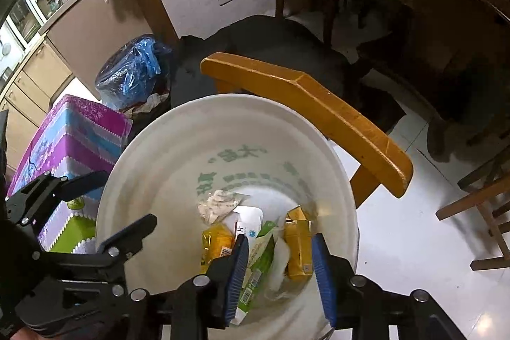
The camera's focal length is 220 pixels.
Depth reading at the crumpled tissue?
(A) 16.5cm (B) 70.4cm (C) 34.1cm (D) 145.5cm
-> C
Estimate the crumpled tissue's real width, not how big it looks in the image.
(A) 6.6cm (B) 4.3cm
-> B
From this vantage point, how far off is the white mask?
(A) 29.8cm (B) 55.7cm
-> A
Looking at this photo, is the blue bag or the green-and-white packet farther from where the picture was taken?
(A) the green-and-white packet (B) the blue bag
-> B
